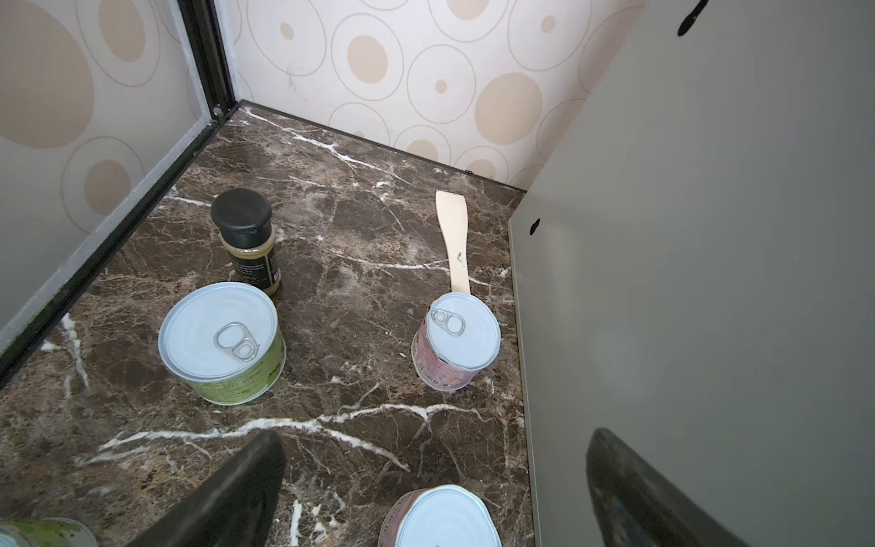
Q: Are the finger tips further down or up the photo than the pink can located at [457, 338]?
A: Down.
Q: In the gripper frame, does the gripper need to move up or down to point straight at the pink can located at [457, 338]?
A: Down.
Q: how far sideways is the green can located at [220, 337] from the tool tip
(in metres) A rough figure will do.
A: Left by 0.16 m.
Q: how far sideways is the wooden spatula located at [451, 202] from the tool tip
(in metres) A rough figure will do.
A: Right by 0.03 m.
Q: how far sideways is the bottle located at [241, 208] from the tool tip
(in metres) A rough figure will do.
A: Left by 0.15 m.
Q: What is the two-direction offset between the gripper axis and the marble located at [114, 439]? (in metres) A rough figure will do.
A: Left by 0.23 m, down by 0.12 m.
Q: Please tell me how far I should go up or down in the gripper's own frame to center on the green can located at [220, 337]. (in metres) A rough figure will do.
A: Down by 0.05 m.
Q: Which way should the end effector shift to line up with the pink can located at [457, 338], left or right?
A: Right.
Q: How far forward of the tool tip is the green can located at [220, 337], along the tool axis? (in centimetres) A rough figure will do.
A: 12 cm.
